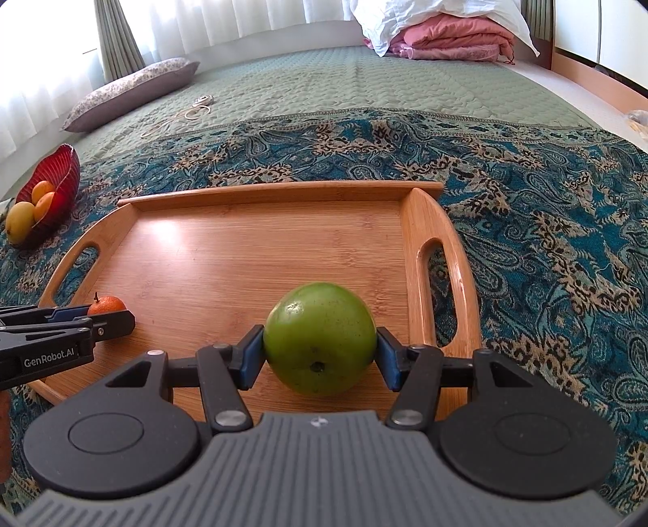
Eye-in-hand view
### Which sits in front relative to the camera, the spot at (x=469, y=195) or the spot at (x=405, y=290)?
The spot at (x=405, y=290).

### Next, the distance between the spot at (x=241, y=143) and the spot at (x=282, y=221). Use cm.
22.0 centimetres.

### So how far away from us is the spot at (x=569, y=166) in this picture, in cm?
30.8 centimetres.

